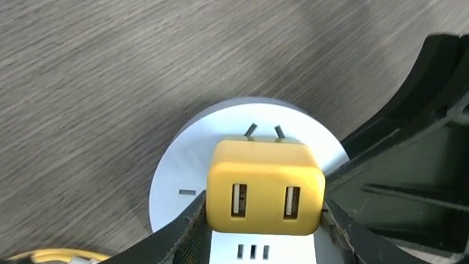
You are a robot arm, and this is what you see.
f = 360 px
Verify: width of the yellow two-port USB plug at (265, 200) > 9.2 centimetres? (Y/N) N.
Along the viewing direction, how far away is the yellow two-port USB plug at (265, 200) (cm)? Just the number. 12.4
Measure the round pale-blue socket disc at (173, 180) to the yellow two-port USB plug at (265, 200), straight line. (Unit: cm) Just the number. 5.8
